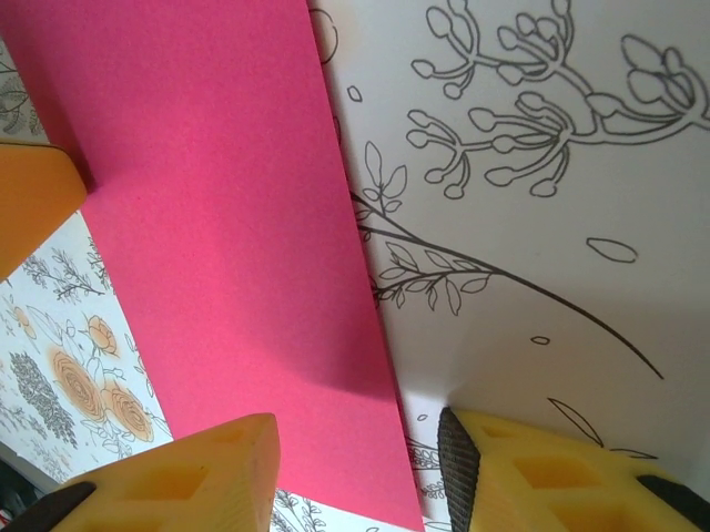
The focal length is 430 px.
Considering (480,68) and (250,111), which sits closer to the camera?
(480,68)

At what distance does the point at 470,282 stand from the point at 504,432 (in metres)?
0.03

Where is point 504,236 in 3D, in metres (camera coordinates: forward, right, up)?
(0.071, 0.024, 0.005)

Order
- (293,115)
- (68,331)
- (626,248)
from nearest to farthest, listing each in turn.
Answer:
(626,248) → (293,115) → (68,331)

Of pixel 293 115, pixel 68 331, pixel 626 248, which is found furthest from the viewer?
pixel 68 331

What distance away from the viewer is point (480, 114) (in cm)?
6.5

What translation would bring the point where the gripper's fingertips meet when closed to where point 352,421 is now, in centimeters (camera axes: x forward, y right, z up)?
(1.4, -0.3, -0.3)

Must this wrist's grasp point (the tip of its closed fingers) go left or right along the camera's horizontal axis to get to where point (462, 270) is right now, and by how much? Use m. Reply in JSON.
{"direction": "right", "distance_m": 0.017}

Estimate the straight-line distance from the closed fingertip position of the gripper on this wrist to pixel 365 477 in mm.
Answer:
29

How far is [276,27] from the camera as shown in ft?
0.25

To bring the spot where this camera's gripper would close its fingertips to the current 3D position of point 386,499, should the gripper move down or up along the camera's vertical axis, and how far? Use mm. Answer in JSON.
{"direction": "down", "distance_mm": 25}

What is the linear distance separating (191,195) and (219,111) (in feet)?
0.08

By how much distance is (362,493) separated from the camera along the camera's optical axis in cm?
11.7

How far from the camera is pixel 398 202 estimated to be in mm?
78

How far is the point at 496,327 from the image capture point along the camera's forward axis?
0.255ft

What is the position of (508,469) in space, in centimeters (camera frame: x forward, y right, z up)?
(6.5, 2.3, -3.1)

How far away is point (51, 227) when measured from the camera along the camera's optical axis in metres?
0.11

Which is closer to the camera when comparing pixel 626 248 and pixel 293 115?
pixel 626 248

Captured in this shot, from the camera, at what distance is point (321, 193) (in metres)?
0.09

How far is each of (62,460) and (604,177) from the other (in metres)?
0.33

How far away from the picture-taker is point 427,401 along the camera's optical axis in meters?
0.09

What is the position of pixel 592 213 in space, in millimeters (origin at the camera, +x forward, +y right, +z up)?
(63, 34, 8)

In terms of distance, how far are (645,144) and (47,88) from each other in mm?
144

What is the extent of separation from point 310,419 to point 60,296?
0.12 metres

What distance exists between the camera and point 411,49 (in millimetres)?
67

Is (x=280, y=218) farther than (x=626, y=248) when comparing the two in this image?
Yes
